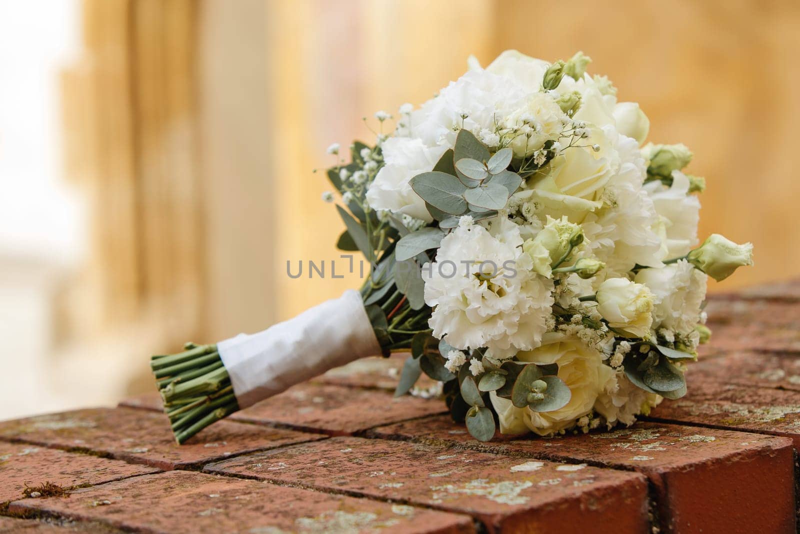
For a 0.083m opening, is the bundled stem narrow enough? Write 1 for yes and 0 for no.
1
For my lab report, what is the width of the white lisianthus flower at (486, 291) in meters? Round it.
0.07
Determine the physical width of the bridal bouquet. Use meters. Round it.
0.19
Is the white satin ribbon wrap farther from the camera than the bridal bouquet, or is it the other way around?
white satin ribbon wrap
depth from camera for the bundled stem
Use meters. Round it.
0.74
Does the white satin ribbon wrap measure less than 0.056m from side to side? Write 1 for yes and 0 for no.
1
